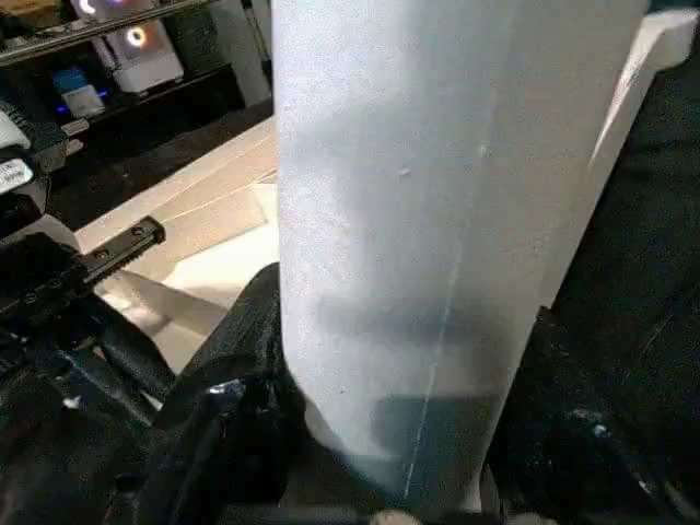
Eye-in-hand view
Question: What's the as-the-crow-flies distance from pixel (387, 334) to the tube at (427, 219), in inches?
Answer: 0.7in

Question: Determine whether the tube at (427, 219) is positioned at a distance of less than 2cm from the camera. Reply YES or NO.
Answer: NO

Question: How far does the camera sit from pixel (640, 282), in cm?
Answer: 21.8cm

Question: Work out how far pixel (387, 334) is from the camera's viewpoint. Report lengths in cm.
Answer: 6.0cm

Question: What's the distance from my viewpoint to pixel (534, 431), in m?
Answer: 0.071m

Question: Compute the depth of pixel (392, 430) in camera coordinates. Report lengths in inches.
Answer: 2.7in

